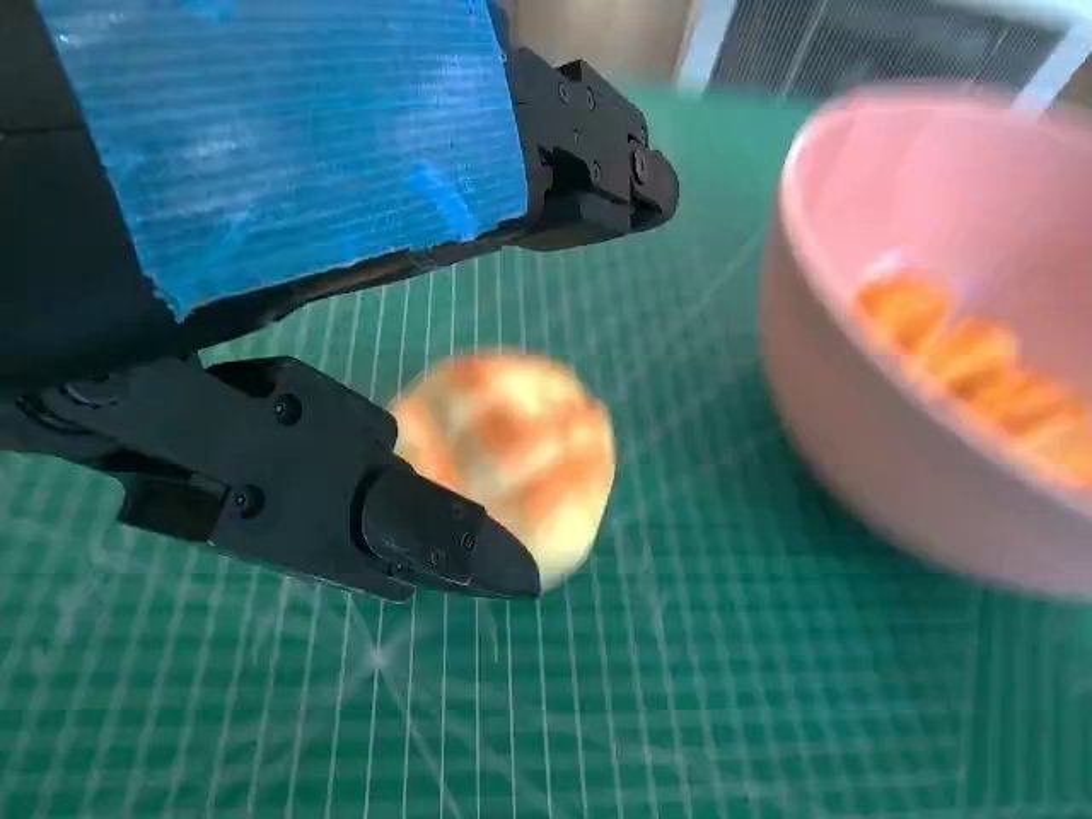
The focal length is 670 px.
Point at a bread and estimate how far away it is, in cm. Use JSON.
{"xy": [502, 427], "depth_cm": 18.5}
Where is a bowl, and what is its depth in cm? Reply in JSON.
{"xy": [964, 188], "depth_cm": 27.3}
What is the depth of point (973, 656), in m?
0.22
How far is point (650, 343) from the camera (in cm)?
28.0
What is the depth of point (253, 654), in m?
0.18
